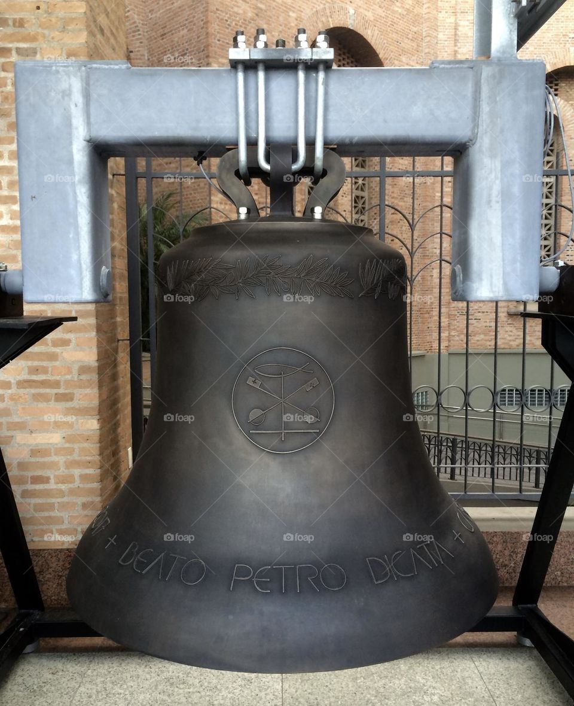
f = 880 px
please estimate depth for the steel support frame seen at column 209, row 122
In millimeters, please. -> Approximately 2385 mm.
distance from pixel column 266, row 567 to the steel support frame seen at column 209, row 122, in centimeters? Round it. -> Approximately 122 cm.
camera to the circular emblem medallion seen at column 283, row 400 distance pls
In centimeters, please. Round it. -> Approximately 249 cm.
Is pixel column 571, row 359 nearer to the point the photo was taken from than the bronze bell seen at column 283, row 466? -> No.
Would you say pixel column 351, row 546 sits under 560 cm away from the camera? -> Yes.
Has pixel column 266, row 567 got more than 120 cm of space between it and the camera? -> Yes.
